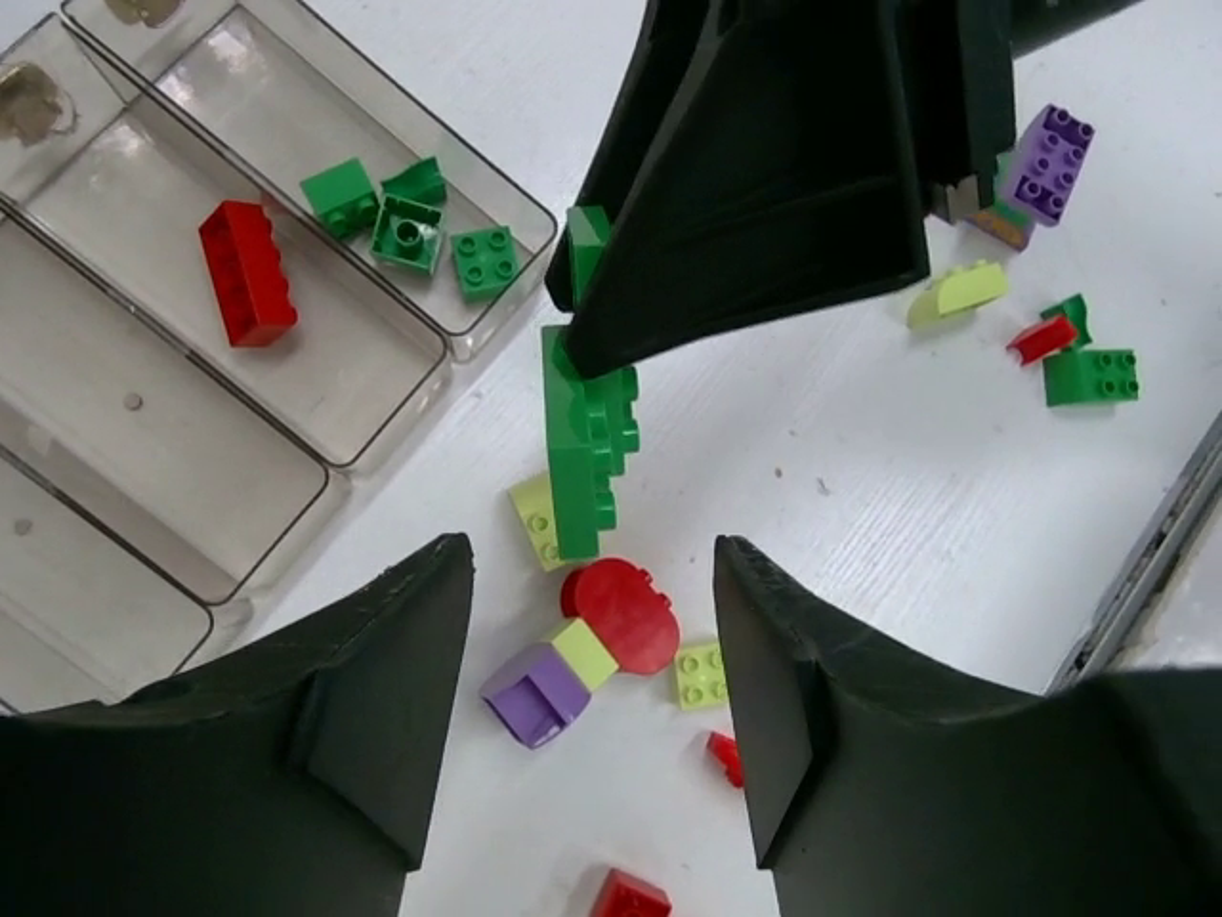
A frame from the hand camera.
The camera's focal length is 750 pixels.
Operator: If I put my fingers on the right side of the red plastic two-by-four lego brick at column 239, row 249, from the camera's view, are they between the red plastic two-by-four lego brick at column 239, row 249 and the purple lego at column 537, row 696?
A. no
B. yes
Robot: B
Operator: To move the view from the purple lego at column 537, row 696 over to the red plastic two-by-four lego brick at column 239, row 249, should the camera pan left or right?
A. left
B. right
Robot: A
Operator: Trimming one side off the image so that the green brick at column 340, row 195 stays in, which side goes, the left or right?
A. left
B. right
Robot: B
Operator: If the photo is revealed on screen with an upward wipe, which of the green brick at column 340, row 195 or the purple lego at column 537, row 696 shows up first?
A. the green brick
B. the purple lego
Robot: B
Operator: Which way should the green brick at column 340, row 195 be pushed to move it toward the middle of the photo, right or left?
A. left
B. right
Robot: B
